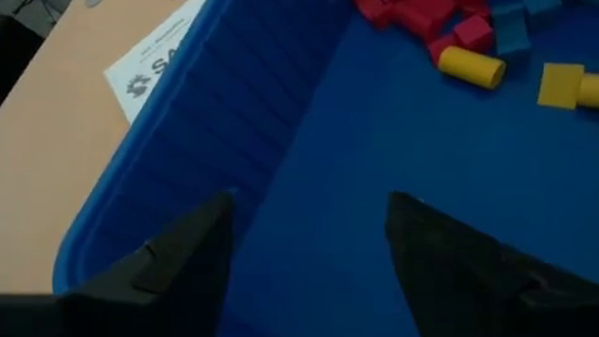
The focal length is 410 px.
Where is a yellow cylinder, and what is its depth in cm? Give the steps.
Pixel: (478, 68)
Endpoints: (441, 56), (500, 76)
Span in pixels = √((500 − 441)² + (76 − 56)²) = 62 px
Real span ≈ 6.3 cm
Distance from the camera = focal length × real span ÷ span in pixels = 410 × 6.3 ÷ 62 = 41.7 cm
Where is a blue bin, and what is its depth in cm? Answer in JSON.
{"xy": [305, 113], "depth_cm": 52.9}
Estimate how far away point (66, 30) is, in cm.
97.0
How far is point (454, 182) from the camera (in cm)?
41.0
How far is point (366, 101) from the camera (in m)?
0.496
